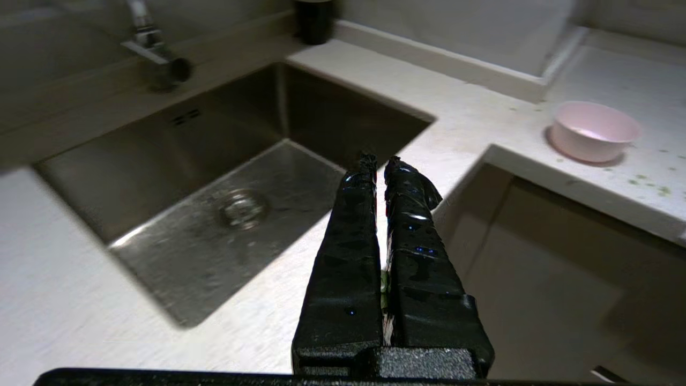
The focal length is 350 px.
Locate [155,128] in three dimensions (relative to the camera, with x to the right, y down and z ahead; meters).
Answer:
(-0.332, -0.123, 0.614)

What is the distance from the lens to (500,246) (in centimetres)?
68.6

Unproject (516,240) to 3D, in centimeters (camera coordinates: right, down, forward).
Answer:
(32.4, 8.0, 65.2)

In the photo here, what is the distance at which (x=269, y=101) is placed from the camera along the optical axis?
2.611ft

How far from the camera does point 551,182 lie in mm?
530

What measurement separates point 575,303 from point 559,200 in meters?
0.24

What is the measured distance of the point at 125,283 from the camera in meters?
0.35

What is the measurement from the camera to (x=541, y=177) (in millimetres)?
537

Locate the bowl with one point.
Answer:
[593, 132]

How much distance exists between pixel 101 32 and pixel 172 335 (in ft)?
1.77

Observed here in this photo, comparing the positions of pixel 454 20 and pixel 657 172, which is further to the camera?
pixel 454 20

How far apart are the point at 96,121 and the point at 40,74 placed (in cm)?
10.0

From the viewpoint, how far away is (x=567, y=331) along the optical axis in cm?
70.0

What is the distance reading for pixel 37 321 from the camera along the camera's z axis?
1.061ft

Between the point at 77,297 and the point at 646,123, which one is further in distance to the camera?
the point at 646,123

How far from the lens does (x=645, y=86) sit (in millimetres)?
716

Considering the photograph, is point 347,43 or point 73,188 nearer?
point 73,188

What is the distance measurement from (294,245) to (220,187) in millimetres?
433
